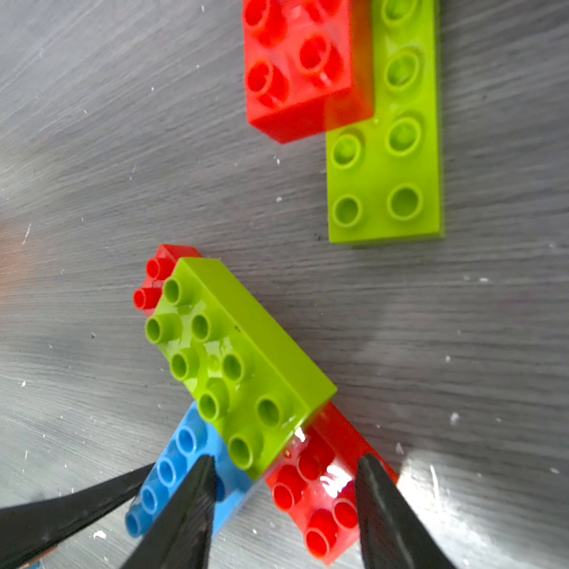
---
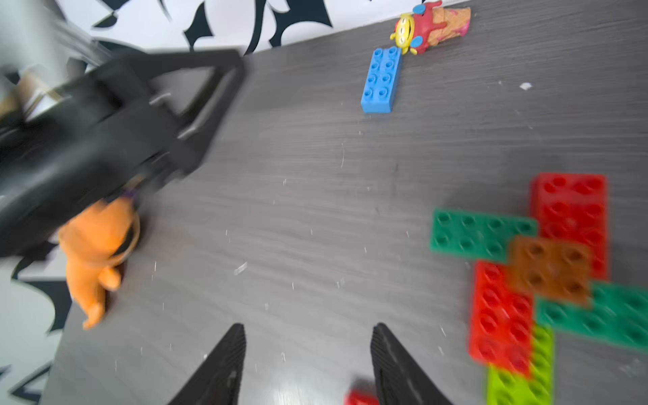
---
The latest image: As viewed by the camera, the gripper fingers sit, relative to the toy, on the left.
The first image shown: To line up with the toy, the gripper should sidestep right.
